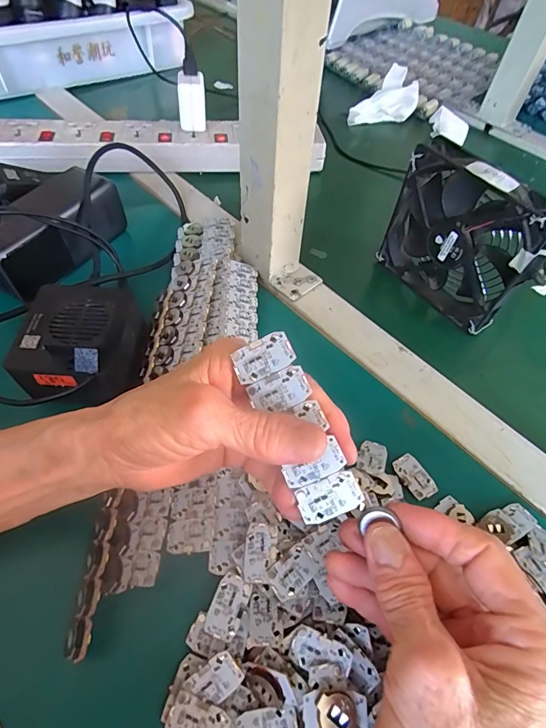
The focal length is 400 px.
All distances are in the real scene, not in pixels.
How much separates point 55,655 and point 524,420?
40.9 cm

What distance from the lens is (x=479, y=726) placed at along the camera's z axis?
0.12 meters

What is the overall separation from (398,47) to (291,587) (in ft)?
2.76

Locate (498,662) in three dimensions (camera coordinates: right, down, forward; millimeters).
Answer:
(79, 104, 140)

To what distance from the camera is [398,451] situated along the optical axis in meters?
0.28

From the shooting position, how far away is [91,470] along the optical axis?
19.0 cm

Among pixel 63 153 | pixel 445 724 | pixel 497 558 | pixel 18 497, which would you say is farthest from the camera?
pixel 63 153

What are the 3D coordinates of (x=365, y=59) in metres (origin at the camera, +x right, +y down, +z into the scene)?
(0.153, -0.503, 0.658)

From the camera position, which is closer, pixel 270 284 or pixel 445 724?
pixel 445 724

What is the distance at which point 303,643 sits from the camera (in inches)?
7.92

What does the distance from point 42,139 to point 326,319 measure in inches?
14.60

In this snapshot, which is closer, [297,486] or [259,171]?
[297,486]

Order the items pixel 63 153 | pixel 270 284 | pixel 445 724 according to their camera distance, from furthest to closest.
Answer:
pixel 63 153, pixel 270 284, pixel 445 724

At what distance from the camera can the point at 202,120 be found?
0.45 metres

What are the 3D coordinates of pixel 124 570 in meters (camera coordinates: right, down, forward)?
(-0.083, 0.115, 0.221)

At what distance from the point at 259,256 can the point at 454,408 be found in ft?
0.67

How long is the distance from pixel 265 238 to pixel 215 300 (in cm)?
6.7

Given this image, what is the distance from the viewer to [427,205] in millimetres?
343

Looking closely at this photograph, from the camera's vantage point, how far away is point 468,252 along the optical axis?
320 mm

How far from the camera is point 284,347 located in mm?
189

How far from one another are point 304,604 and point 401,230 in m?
0.32

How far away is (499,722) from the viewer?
4.95 inches

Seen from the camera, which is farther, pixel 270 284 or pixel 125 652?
pixel 270 284
